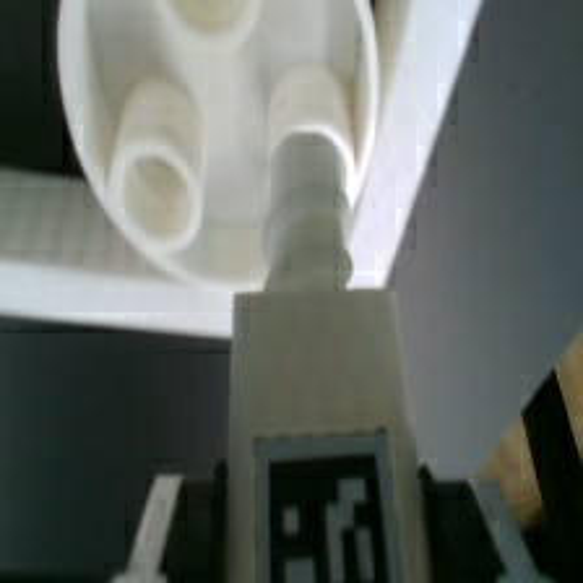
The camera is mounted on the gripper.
the round seat at (100, 92) range from camera	145 mm
camera-nearest of the surface at (144, 121) and the surface at (553, 105)	the surface at (144, 121)
sensor-to-tagged leg block at (326, 391) distance	80 mm
